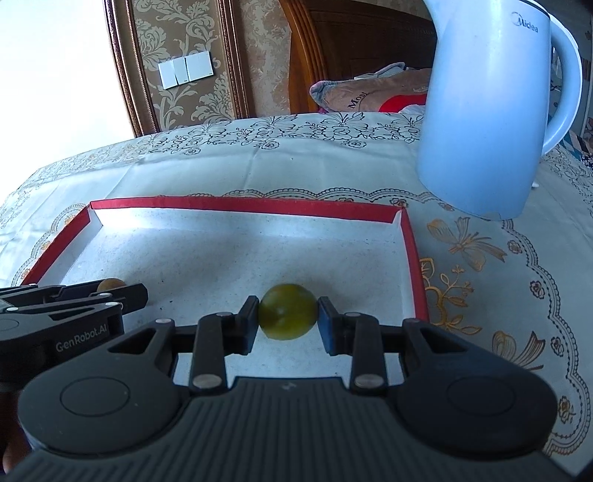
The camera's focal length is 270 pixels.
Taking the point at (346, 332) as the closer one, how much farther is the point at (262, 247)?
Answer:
12.5 cm
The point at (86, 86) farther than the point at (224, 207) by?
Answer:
34.3 cm
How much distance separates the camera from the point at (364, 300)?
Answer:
17.5 cm
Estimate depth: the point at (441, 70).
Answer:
20.2 cm
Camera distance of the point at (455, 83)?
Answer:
19.2 cm
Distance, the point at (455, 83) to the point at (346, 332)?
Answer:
24.0 cm
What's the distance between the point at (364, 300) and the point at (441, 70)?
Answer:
22.5 cm
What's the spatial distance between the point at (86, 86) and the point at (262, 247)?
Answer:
80.8 cm
